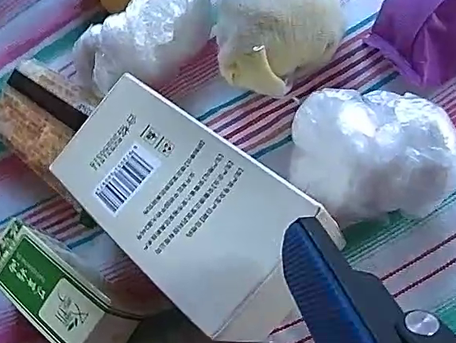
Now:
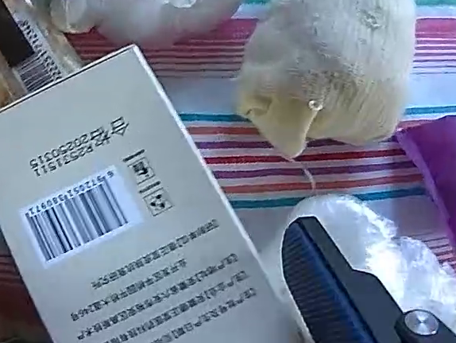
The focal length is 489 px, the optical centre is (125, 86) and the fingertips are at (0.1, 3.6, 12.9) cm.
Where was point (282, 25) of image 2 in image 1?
[224, 15]
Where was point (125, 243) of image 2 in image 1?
[155, 180]
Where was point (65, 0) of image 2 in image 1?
[94, 77]
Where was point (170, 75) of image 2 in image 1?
[192, 92]
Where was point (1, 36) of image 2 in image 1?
[70, 120]
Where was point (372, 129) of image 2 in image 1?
[316, 43]
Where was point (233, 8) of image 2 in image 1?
[207, 27]
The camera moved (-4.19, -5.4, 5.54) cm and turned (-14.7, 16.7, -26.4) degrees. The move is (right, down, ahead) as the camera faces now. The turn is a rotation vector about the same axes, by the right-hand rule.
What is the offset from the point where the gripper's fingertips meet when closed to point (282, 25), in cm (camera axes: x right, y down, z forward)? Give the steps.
Same point in image 1: (224, 15)
Lens distortion: small
Without the rotation = (224, 15) rotated by (14.7, -16.7, 26.4) degrees = (137, -92)
Disparity in x = 137 − 282 = -145 px
Pixels from centre = 137 − 125 = 12 px
Depth = (focal length × move right − pixels from centre × move ahead) ÷ disparity = (489 × (-4.19) − 12 × 5.54) ÷ (-145) = (-2048.91 − 66.48) ÷ (-145) = -2115.39 ÷ (-145) = 14.6 cm
Right of the camera ≈ 4.9 cm
Down from the camera ≈ -1.9 cm
From the fingertips = (right, down, depth) − fingertips = (4.9, -1.9, 14.6) − (0.1, 3.6, 12.9) = (4.8, -5.5, 1.7) cm
Between the fingers? no
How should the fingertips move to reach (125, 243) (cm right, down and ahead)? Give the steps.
Same point in image 1: (155, 180)
Lens distortion: small
Without the rotation = (155, 180) rotated by (14.7, -16.7, 26.4) degrees = (-2, 28)
Disparity in y = 28 − 243 = -215 px
Pixels from centre = 28 − 86 = -58 px
Depth = (focal length × move down − pixels from centre × move ahead) ÷ disparity = (489 × (-5.4) − (-58) × 5.54) ÷ (-215) = (-2640.6 − (-321.32)) ÷ (-215) = -2319.28 ÷ (-215) = 10.8 cm
Right of the camera = (x − centre x) × depth ÷ focal length = (125 − 125) × 10.8 ÷ 489 = 0.0 cm
Down from the camera = (y − centre y) × depth ÷ focal length = (243 − 86) × 10.8 ÷ 489 = 3.5 cm
From the fingertips = (right, down, depth) − fingertips = (0.0, 3.5, 10.8) − (0.1, 3.6, 12.9) = (-0.1, -0.1, -2.1) cm
Between the fingers? yes
